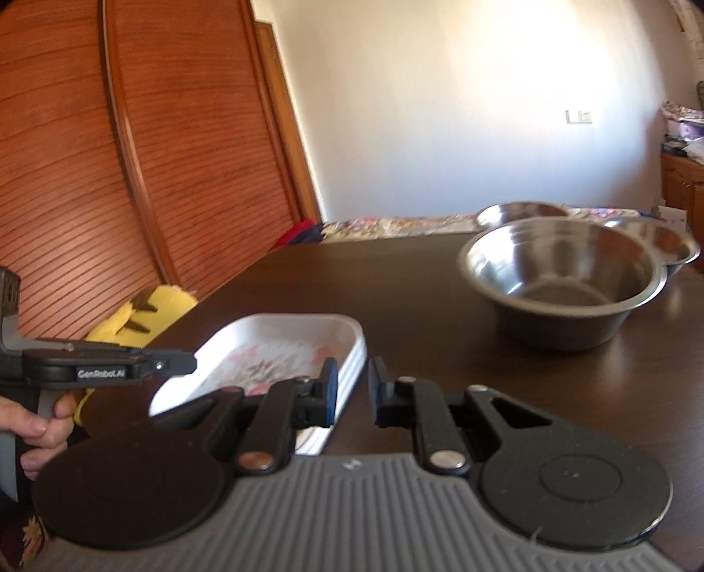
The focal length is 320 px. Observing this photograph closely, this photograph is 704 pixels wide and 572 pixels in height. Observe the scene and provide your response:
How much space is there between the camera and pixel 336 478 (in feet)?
0.170

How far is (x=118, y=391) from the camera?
28.9cm

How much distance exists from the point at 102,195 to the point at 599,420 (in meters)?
1.088

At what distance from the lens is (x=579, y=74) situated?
1282 mm

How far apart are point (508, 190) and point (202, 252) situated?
1.809 metres

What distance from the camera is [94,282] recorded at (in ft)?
2.265

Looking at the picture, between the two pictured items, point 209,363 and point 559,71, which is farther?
point 559,71

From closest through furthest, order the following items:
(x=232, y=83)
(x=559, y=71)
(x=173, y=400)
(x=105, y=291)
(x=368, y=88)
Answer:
1. (x=173, y=400)
2. (x=105, y=291)
3. (x=232, y=83)
4. (x=559, y=71)
5. (x=368, y=88)

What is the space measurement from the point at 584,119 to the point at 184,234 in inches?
86.03

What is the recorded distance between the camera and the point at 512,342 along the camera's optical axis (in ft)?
0.773

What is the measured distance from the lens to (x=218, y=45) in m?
0.946

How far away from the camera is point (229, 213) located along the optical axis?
1.112m

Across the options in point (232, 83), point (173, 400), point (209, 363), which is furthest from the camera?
point (232, 83)

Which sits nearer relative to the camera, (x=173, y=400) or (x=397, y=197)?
(x=173, y=400)

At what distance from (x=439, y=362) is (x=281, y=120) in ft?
4.549

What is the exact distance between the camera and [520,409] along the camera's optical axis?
0.073 meters

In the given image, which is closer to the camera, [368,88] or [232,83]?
[232,83]

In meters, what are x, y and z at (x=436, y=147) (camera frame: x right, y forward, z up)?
(0.539, 1.948, 0.925)

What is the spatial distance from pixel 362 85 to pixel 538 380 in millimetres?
2265

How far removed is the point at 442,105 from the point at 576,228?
1926 mm

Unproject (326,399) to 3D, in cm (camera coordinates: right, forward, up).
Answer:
(-0.9, 9.8, -3.5)

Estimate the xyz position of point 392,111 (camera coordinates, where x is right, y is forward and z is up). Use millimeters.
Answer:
(257, 1943, 1187)

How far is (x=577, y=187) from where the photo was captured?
1.636 m
